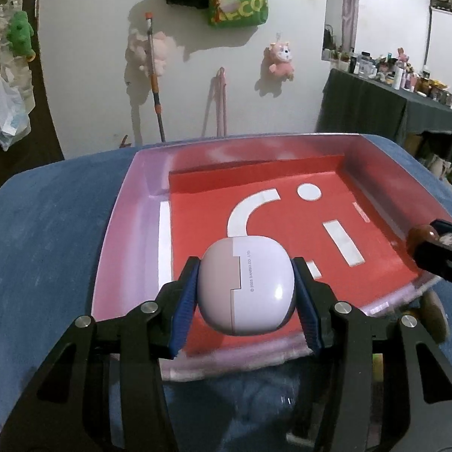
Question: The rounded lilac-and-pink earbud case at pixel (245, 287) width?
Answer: 4.4cm

